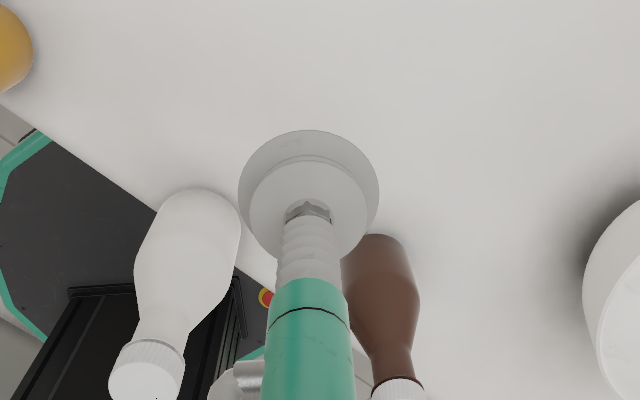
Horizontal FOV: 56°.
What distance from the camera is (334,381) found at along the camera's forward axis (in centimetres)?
10.4

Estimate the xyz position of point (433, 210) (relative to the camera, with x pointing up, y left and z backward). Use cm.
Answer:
(-0.8, -8.4, -44.3)

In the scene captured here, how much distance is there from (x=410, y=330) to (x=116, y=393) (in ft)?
0.575

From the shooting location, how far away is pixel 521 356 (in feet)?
1.655

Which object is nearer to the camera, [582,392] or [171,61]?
[171,61]

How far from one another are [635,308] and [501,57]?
0.753 feet

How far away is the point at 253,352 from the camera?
1093mm

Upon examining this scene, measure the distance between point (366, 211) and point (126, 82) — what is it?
274 millimetres

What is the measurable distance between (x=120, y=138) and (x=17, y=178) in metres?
0.618

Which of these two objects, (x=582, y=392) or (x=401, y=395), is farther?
(x=582, y=392)

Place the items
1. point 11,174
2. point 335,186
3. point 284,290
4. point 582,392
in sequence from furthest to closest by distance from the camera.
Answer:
1. point 11,174
2. point 582,392
3. point 335,186
4. point 284,290

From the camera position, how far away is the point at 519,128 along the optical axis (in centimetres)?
41.6

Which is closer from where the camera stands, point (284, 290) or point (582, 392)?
point (284, 290)

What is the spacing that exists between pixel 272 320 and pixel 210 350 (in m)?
0.779

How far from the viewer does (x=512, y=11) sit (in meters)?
0.382

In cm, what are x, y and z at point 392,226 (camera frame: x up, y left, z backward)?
(-2.0, -5.4, -44.8)

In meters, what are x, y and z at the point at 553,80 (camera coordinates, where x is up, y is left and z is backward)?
(0.080, -0.156, -0.402)

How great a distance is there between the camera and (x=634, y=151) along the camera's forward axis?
425mm

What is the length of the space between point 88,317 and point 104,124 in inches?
25.15

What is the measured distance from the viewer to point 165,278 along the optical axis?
34.5 centimetres

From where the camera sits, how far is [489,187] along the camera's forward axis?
17.15 inches

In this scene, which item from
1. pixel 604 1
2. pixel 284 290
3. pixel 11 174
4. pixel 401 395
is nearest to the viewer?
pixel 284 290

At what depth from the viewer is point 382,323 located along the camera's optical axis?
14.50 inches
